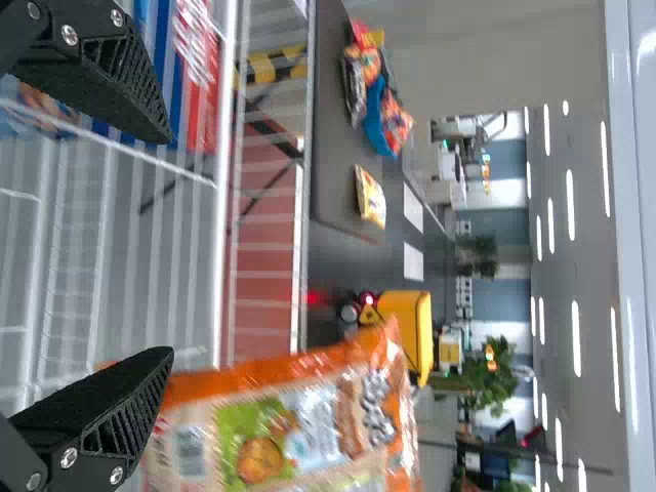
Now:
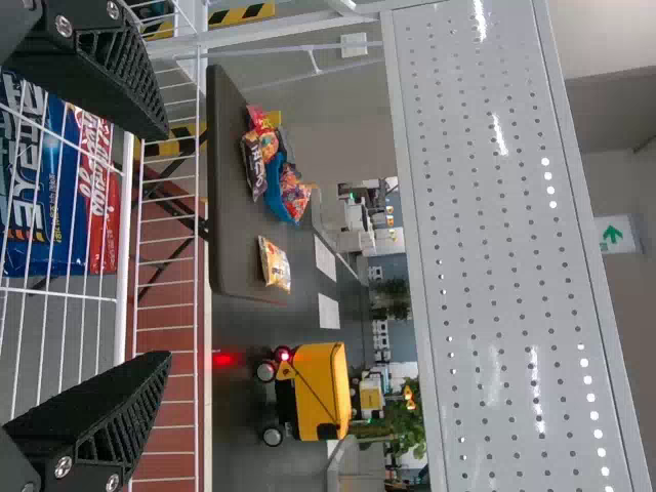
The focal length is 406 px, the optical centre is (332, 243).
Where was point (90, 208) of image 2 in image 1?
[189, 74]
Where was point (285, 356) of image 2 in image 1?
[369, 300]
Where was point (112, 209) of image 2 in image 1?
[211, 79]
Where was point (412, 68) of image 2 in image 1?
out of view
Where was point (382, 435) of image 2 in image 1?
[459, 389]
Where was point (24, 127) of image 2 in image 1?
out of view
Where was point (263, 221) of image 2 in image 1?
[361, 151]
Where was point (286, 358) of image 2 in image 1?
[370, 302]
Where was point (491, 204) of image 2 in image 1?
out of view
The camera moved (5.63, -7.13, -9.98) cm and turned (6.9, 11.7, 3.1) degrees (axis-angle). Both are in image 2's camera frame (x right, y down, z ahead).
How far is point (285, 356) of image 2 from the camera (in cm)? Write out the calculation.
Match in image 1: (369, 300)
Lens distortion: small
Without the rotation = (369, 300) rotated by (-6.9, -11.7, -3.1) degrees = (290, 351)
Disparity in x = 290 − 285 = 5 px, too small to triangulate
Estimated depth ≈ 342.5 cm
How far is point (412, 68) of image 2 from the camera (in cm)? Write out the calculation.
Match in image 1: out of view, so can't triangulate
Estimated depth ≈ 46.5 cm
